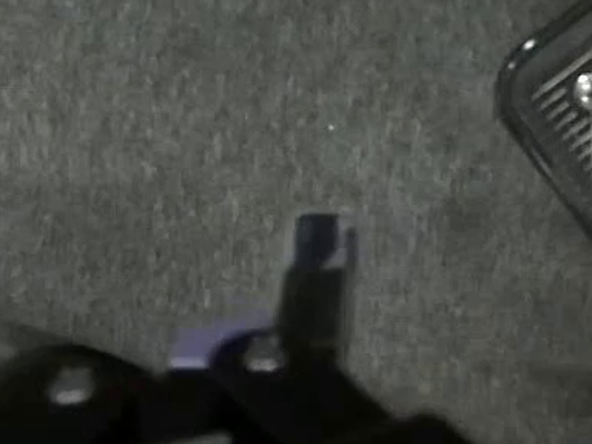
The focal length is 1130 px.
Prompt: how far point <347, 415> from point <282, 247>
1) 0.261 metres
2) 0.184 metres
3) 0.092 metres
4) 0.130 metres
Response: 2) 0.184 metres

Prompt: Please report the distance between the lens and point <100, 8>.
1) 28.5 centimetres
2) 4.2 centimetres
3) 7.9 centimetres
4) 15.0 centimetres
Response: 1) 28.5 centimetres

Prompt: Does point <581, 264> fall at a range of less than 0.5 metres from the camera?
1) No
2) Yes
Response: 2) Yes

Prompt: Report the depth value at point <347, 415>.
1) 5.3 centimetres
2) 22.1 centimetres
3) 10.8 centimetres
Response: 3) 10.8 centimetres

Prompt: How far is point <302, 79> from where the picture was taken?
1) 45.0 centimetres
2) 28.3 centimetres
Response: 2) 28.3 centimetres

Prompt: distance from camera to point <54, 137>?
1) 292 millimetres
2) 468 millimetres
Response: 1) 292 millimetres

